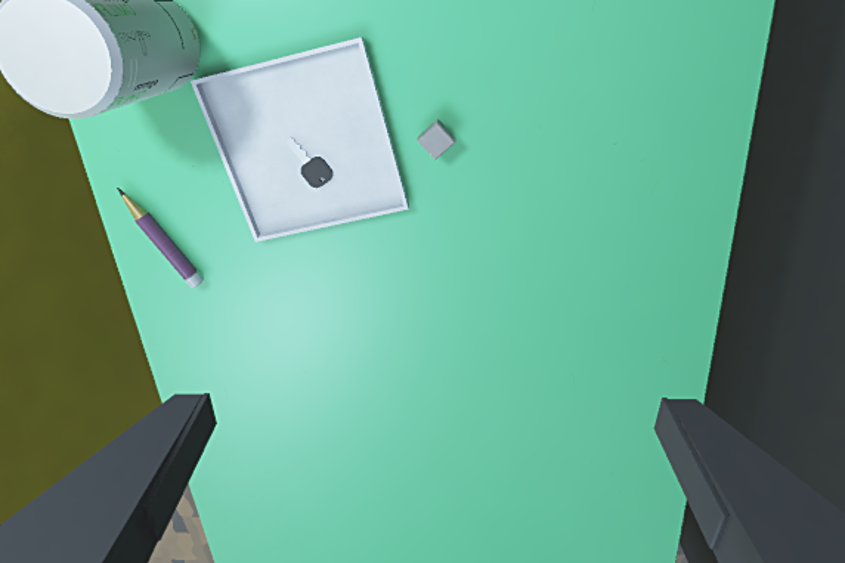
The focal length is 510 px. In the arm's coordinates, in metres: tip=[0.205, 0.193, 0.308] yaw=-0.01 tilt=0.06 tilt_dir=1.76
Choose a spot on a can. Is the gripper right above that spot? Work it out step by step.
Can: at (92, 46)
Where the gripper would land: (440, 129)
Error right in the picture ≈ -0.197 m
Error up in the picture ≈ 0.067 m
Picture right, in the arm's axes = (cos(yaw), sin(yaw)) = (cos(-0.01), sin(-0.01)) = (1.000, -0.010)
Picture up, in the arm's axes = (-sin(yaw), cos(yaw)) = (0.010, 1.000)
Move = error right * picture right + error up * picture up = -0.197 * (1.000, -0.010) + 0.067 * (0.010, 1.000) = (-0.196, 0.069) m
New position = tip + move = (0.205, 0.193) + (-0.196, 0.069) = (0.009, 0.262) m
Distance to move = sqrt((-0.196)^2 + 0.069^2) = 0.208 m
Lined up (within 0.02 m)? 0.208 >= 0.02, so no
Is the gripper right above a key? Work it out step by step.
Key: at (312, 166)
Where the gripper would land: (440, 129)
Error right in the picture ≈ -0.106 m
Error up in the picture ≈ -0.034 m
Picture right, in the arm's axes = (cos(yaw), sin(yaw)) = (cos(-0.01), sin(-0.01)) = (1.000, -0.010)
Picture up, in the arm's axes = (-sin(yaw), cos(yaw)) = (0.010, 1.000)
Move = error right * picture right + error up * picture up = -0.106 * (1.000, -0.010) + (-0.034) * (0.010, 1.000) = (-0.106, -0.033) m
New position = tip + move = (0.205, 0.193) + (-0.106, -0.033) = (0.099, 0.160) m
Distance to move = sqrt((-0.106)^2 + (-0.033)^2) = 0.111 m
Lined up (within 0.02 m)? 0.111 >= 0.02, so no
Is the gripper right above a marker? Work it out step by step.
Marker: at (163, 243)
Where the gripper would land: (440, 129)
Error right in the picture ≈ -0.239 m
Error up in the picture ≈ -0.103 m
Picture right, in the arm's axes = (cos(yaw), sin(yaw)) = (cos(-0.01), sin(-0.01)) = (1.000, -0.010)
Picture up, in the arm's axes = (-sin(yaw), cos(yaw)) = (0.010, 1.000)
Move = error right * picture right + error up * picture up = -0.239 * (1.000, -0.010) + (-0.103) * (0.010, 1.000) = (-0.240, -0.101) m
New position = tip + move = (0.205, 0.193) + (-0.240, -0.101) = (-0.035, 0.092) m
Distance to move = sqrt((-0.240)^2 + (-0.101)^2) = 0.260 m
Lined up (within 0.02 m)? 0.260 >= 0.02, so no
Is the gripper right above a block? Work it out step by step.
Block: at (436, 139)
Where the gripper would land: (440, 129)
Error right in the picture ≈ -0.004 m
Error up in the picture ≈ -0.008 m
Picture right, in the arm's axes = (cos(yaw), sin(yaw)) = (cos(-0.01), sin(-0.01)) = (1.000, -0.010)
Picture up, in the arm's axes = (-sin(yaw), cos(yaw)) = (0.010, 1.000)
Move = error right * picture right + error up * picture up = -0.004 * (1.000, -0.010) + (-0.008) * (0.010, 1.000) = (-0.004, -0.008) m
New position = tip + move = (0.205, 0.193) + (-0.004, -0.008) = (0.201, 0.185) m
Distance to move = sqrt((-0.004)^2 + (-0.008)^2) = 0.009 m
Lined up (within 0.02 m)? 0.009 < 0.02, so yes
